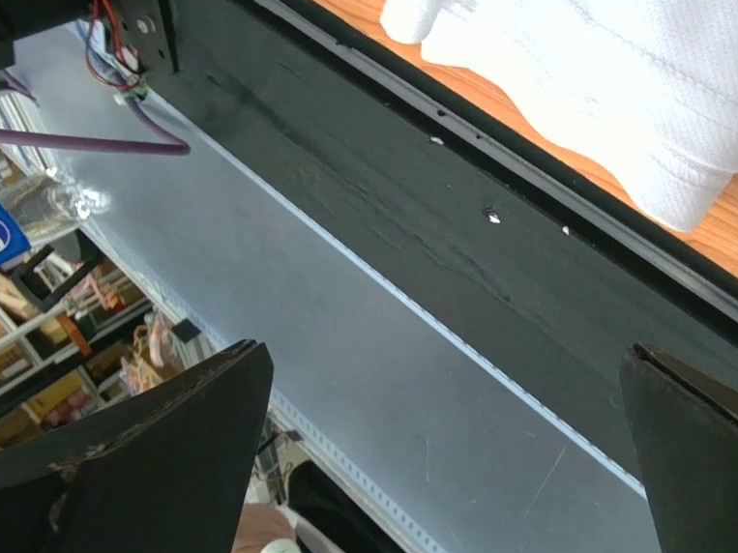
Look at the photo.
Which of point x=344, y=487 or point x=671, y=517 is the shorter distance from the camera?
point x=671, y=517
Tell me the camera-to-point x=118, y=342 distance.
around 4.379 meters
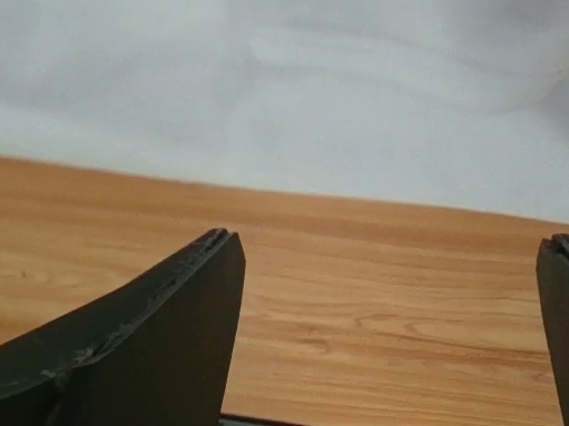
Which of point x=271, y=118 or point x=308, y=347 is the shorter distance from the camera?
point x=271, y=118
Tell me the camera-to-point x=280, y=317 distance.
around 0.350 meters
